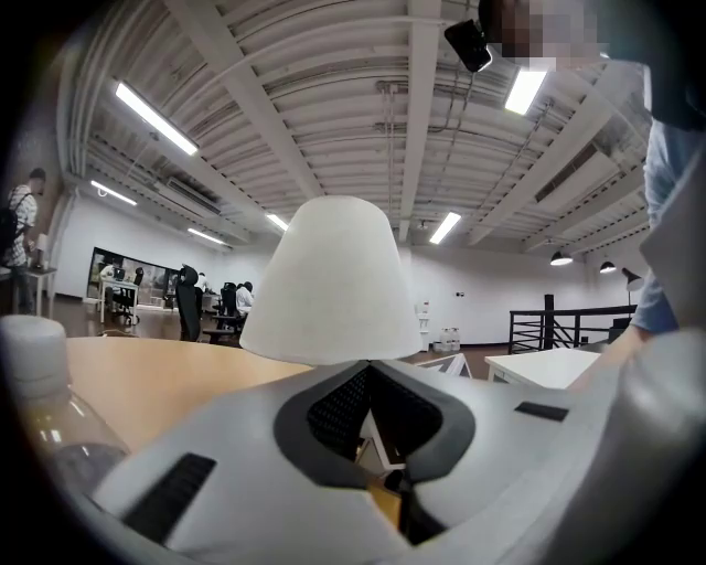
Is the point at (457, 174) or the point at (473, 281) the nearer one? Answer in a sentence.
The point at (457, 174) is closer.
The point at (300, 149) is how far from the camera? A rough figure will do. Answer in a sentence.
It's about 6 feet away.
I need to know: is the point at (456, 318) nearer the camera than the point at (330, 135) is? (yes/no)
No.
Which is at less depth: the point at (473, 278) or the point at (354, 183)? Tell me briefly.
Should be the point at (354, 183).
